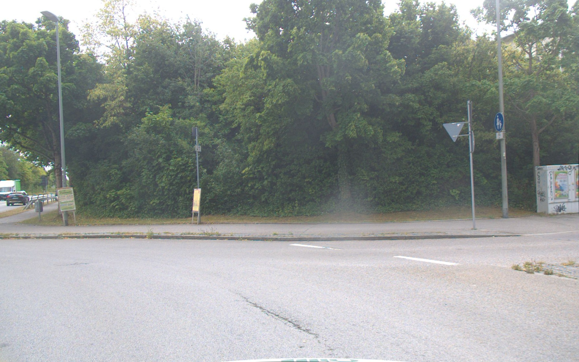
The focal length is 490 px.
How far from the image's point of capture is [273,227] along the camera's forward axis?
1505cm

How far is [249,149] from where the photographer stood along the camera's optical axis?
62.7 ft

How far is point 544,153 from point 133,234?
15.6m

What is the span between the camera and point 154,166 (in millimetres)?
20181

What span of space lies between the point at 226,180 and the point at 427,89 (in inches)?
319

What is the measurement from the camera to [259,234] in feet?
44.9

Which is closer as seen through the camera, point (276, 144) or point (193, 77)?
point (276, 144)

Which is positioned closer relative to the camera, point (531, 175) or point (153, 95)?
point (531, 175)

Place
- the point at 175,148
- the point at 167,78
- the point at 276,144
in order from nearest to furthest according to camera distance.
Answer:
the point at 276,144
the point at 175,148
the point at 167,78

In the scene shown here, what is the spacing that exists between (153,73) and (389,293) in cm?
1886

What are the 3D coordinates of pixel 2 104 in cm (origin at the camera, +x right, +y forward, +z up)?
(-1197, 1998, 287)

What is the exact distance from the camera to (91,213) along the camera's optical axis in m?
23.0

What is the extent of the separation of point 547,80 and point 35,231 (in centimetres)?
2102

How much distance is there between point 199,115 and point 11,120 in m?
10.9

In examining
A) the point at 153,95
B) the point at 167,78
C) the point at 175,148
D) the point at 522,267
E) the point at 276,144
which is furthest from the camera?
the point at 167,78

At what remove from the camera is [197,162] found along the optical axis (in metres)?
19.8

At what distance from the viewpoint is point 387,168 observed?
58.4ft

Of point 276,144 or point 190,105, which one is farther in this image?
point 190,105

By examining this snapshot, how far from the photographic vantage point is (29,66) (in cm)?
2146

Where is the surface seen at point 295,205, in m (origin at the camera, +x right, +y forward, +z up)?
(0.05, 18.37, -1.00)

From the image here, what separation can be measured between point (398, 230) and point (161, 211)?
431 inches

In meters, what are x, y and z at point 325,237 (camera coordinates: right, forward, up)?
(0.83, 12.87, -1.49)

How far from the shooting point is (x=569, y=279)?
6810 mm
